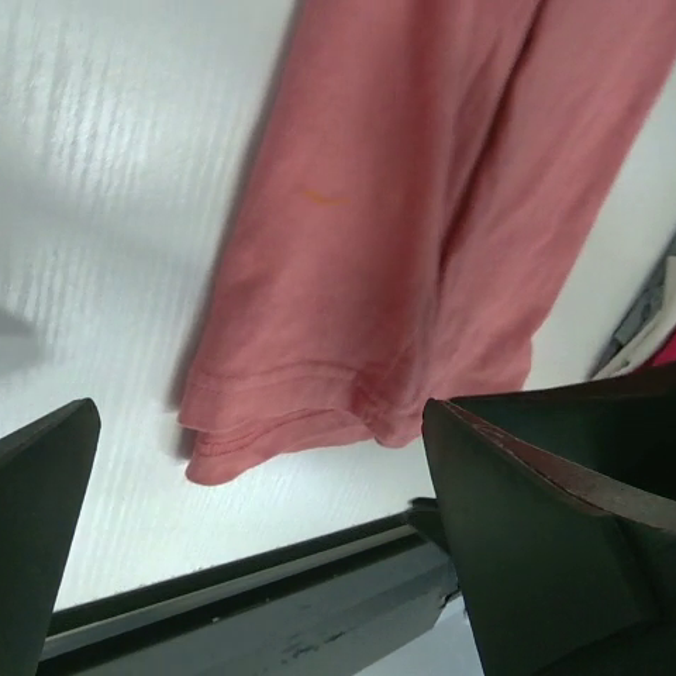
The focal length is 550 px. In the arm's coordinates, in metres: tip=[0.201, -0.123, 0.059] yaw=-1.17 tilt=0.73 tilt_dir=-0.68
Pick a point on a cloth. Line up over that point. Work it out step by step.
Cloth: at (447, 141)
Where the gripper would land: (171, 340)
Gap right in the image ~ 0.113 m
Gap up in the image ~ 0.050 m
Image right, in the arm's axes = (cos(yaw), sin(yaw)) = (cos(-1.17), sin(-1.17)) = (0.390, -0.921)
Image up, in the arm's axes = (-sin(yaw), cos(yaw)) = (0.921, 0.390)
Move = gap right * image right + gap up * image up = 0.113 * (0.390, -0.921) + 0.050 * (0.921, 0.390) = (0.090, -0.085) m
New position = tip + move = (0.201, -0.123) + (0.090, -0.085) = (0.291, -0.208) m
Length of the move = sqrt(0.090**2 + (-0.085)**2) = 0.124 m
Lined up before the move (within 0.02 m)? 0.124 >= 0.02, so no
